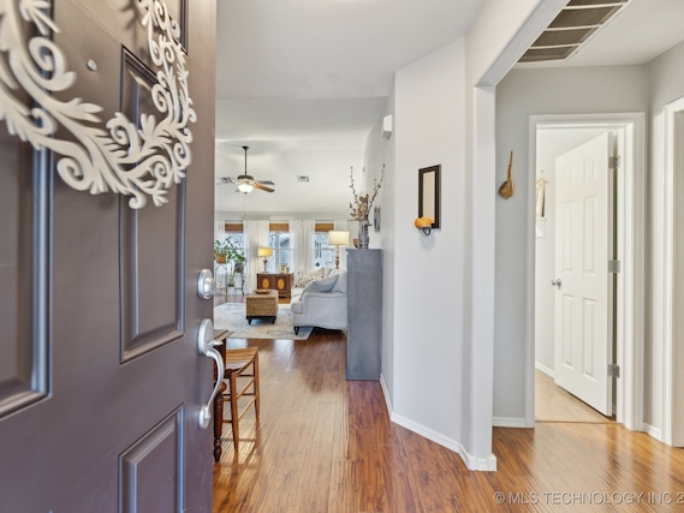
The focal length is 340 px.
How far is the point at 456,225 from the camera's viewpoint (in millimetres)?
2119

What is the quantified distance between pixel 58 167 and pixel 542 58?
2.78 meters

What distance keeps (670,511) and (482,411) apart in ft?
2.87

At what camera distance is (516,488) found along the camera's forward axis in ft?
5.89

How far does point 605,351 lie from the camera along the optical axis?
256 centimetres

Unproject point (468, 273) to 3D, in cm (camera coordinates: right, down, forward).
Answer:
(72, 10, 202)

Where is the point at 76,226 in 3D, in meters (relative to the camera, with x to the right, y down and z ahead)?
(-0.37, -0.04, 0.47)

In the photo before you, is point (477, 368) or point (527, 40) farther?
point (477, 368)

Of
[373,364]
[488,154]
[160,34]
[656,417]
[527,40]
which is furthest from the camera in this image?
[373,364]

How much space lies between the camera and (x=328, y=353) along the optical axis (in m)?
3.99

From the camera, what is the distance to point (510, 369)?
2.38 m

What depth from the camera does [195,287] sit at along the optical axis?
794mm

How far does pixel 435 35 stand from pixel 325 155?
437cm

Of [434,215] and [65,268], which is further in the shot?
[434,215]

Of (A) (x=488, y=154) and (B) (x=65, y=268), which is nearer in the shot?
(B) (x=65, y=268)

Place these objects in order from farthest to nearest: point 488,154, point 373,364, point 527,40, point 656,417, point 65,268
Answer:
point 373,364 → point 656,417 → point 488,154 → point 527,40 → point 65,268

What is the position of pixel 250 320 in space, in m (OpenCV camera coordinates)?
(-1.49, 1.03, 5.52)

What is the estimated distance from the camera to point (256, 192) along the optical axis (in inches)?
325

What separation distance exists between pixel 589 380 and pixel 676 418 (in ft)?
1.76

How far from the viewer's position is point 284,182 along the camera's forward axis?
24.9ft

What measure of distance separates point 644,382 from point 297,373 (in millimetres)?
2638

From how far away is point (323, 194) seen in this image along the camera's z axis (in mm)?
8238

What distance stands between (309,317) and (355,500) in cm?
313
